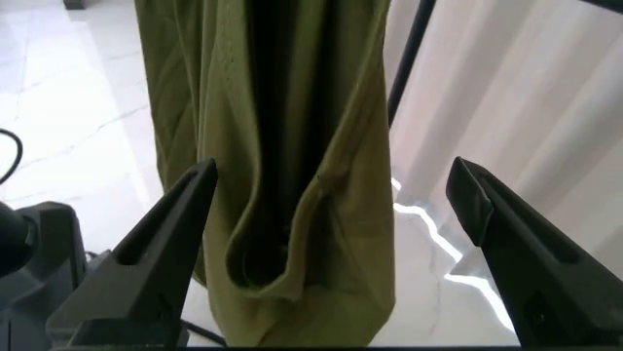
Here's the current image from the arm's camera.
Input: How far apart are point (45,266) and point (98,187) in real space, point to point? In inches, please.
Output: 47.8 in
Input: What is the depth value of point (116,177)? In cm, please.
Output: 143.2 cm
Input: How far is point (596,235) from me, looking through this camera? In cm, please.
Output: 86.1 cm
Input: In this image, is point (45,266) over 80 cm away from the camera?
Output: No
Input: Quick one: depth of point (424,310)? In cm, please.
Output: 117.3 cm
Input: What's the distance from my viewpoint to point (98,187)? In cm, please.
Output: 138.9 cm
